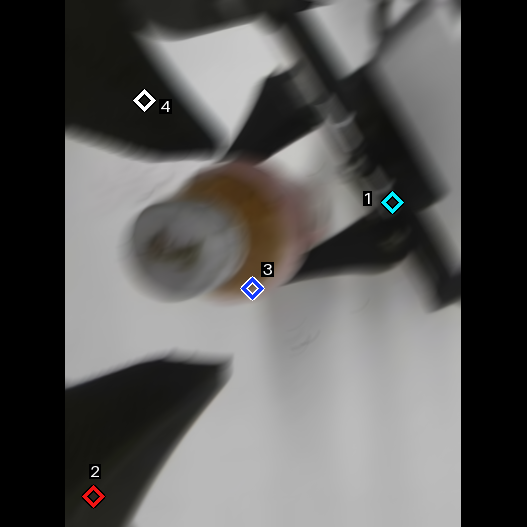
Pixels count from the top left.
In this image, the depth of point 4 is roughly 81 millimeters.
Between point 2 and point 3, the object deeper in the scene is point 3.
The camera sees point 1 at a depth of 185 millimeters.
